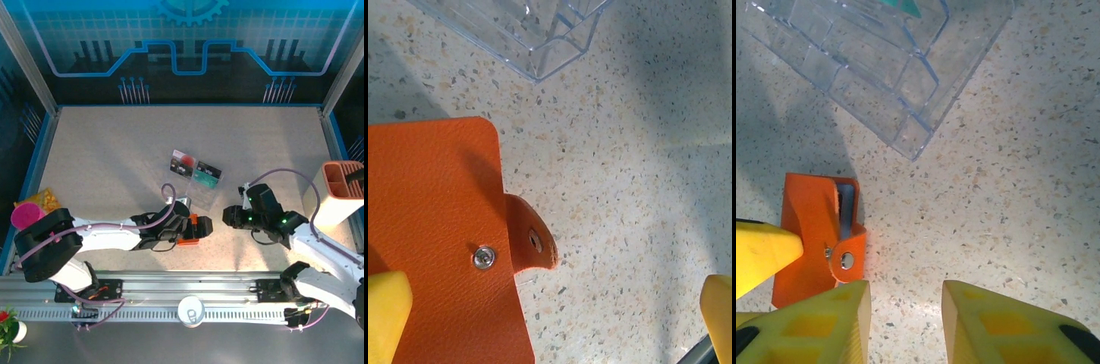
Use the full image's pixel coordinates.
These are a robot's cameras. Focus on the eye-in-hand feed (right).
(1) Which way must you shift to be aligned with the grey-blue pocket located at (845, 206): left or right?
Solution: For the grey-blue pocket located at (845, 206), it's left.
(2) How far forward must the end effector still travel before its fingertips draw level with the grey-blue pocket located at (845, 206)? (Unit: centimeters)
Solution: 10.6 centimeters more.
